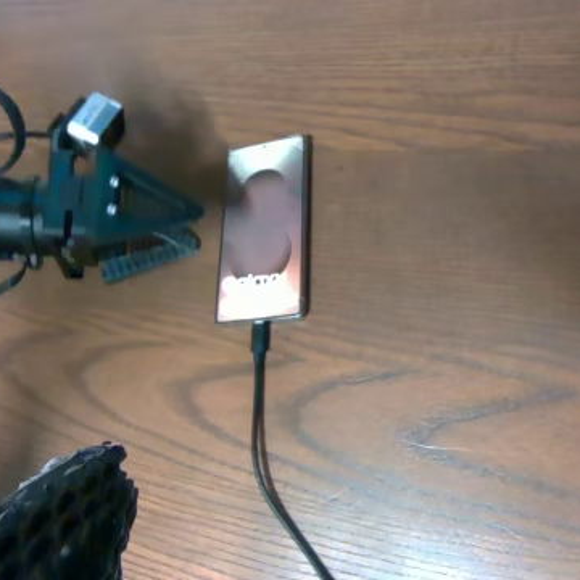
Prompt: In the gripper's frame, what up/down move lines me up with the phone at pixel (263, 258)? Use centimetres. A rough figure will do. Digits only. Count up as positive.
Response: -8

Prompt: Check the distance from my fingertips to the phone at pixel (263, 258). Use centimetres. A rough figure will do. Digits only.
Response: 35

